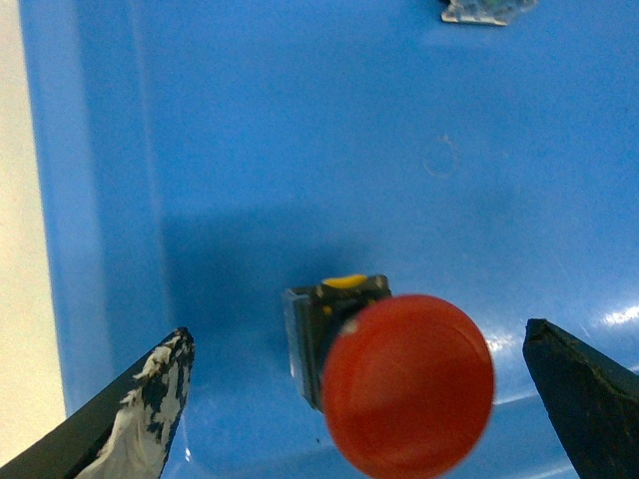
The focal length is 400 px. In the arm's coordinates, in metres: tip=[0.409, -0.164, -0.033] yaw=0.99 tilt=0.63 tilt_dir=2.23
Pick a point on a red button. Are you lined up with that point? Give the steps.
Red button: at (407, 397)
Where the gripper would land if lowered straight down: (363, 342)
Error right in the image ≈ 0.001 m
Error up in the image ≈ -0.007 m
Image right, in the arm's axes = (cos(yaw), sin(yaw)) = (cos(0.99), sin(0.99)) = (0.549, 0.836)
Image up, in the arm's axes = (-sin(yaw), cos(yaw)) = (-0.836, 0.549)
Move = error right · image right + error up · image up = 0.001 · (0.549, 0.836) + (-0.007) · (-0.836, 0.549) = (0.006, -0.003) m
Target = tip + move = (0.409, -0.164) + (0.006, -0.003) = (0.415, -0.167) m
Length of the move = √(0.006² + (-0.003)²) = 0.007 m
Lined up (within 0.02 m)? 0.007 < 0.02, so yes
